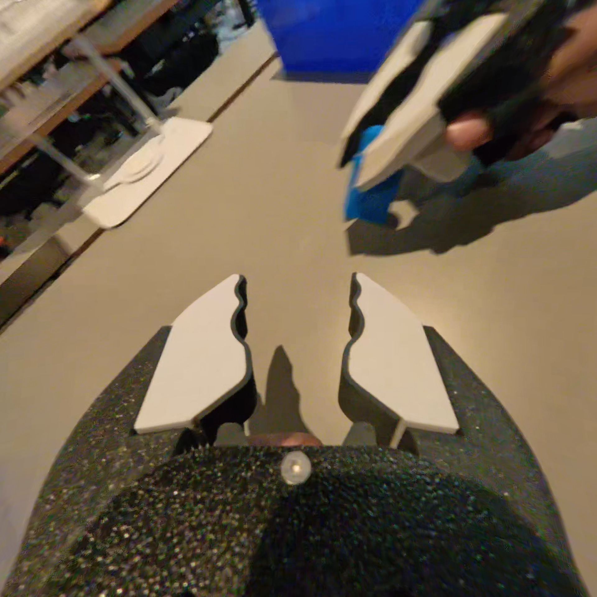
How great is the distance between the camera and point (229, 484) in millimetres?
47

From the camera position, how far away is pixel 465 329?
166 millimetres

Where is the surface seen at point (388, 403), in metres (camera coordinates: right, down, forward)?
(0.024, 0.028, 0.067)

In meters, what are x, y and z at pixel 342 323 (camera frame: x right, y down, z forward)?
(0.034, 0.019, 0.194)

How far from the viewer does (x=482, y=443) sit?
0.192 feet

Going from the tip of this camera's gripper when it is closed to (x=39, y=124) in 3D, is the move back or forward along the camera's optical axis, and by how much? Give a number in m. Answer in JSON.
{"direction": "forward", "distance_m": 0.940}

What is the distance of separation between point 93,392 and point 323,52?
1.629 feet

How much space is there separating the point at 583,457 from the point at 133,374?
206mm

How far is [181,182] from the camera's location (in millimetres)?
357

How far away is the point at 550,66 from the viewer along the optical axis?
0.400 ft

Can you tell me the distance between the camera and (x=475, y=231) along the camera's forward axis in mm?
192

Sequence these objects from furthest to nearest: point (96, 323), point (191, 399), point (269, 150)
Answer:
point (269, 150) → point (96, 323) → point (191, 399)

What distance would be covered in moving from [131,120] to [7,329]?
176.9 centimetres

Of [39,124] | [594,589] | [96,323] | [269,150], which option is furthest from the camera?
[39,124]

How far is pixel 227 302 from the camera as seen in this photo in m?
0.104

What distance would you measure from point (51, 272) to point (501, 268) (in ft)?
1.750

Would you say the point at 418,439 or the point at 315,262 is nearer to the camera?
the point at 418,439

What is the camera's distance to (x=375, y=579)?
0.038m

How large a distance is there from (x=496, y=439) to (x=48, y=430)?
0.348 meters

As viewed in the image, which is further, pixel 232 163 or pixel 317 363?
pixel 232 163

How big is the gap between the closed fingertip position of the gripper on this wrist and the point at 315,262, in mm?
87

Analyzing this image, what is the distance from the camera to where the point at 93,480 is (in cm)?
5.1

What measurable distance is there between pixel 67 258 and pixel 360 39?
1.601 ft

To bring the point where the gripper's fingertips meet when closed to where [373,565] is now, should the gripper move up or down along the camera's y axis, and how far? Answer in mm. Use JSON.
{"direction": "down", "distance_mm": 51}

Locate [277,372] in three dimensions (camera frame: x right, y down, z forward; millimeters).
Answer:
(-16, 57, 194)

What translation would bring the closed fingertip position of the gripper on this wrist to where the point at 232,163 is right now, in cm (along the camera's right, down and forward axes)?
(-8.9, -17.2, 19.4)

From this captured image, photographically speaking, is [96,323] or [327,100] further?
[327,100]
